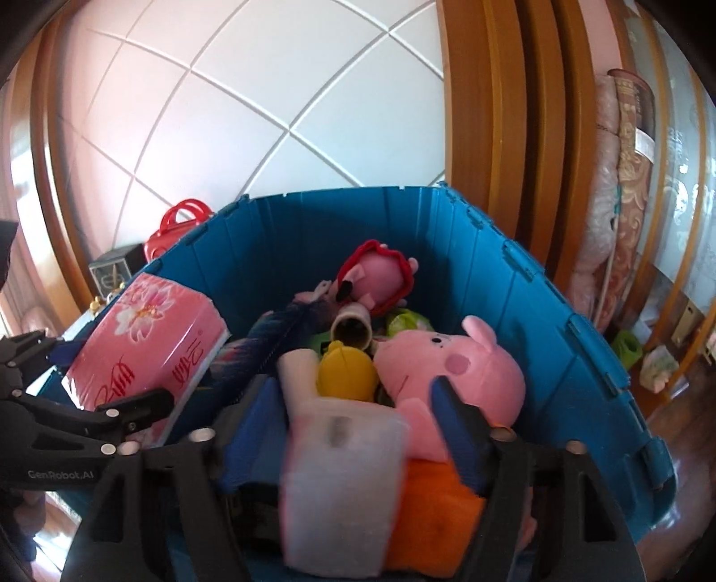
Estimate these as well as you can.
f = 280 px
Checking: how far is the bin at column 560, row 323 from the red-hooded plush at column 381, row 278? Use centimeters. Reply in plain English.
Estimated: 25.1 cm.
Which one is closer up, the cardboard tube at column 351, row 329 or the red-hooded plush at column 381, row 278? Reply in plain English.
It looks like the cardboard tube is nearer.
Depth estimate for the bin at column 560, row 323, please. Use centimeters. Reply in plain English.
Around 14.3 cm.
How far from the camera would you say the spot at pixel column 363, row 327 is? Use centimeters. Reply in plain English.
Looks like 30.0 cm.
Which is farther away in this picture, the pink pig plush at column 452, row 363 or the yellow toy at column 347, row 374? Reply in plain English.
The yellow toy, it's more distant.
